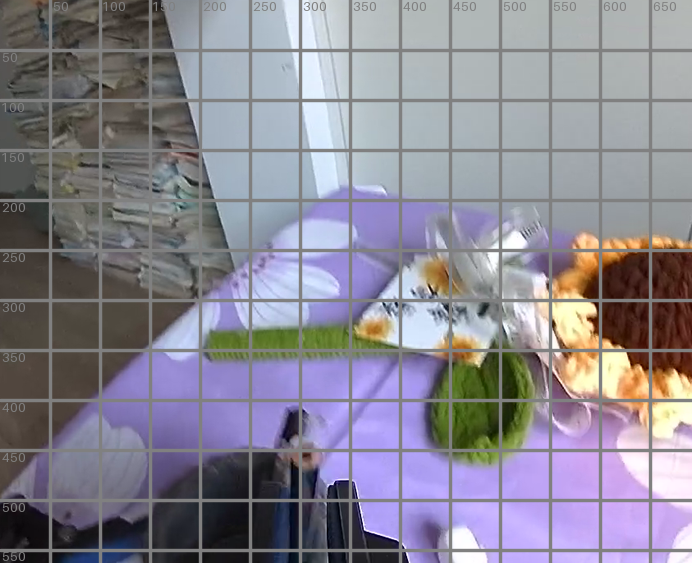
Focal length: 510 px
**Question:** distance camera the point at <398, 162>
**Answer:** about 29.6 inches

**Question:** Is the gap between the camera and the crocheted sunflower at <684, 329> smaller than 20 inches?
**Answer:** yes

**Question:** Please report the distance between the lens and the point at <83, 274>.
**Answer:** about 60.1 inches

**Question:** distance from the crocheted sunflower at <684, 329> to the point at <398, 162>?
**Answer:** about 22.1 inches

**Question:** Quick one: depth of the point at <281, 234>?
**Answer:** about 19.8 inches

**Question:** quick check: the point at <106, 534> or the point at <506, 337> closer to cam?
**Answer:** the point at <106, 534>

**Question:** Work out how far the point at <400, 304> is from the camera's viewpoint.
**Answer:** about 13.8 inches

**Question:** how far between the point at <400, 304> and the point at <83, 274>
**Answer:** about 58.4 inches

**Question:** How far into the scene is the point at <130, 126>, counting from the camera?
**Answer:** about 41.5 inches

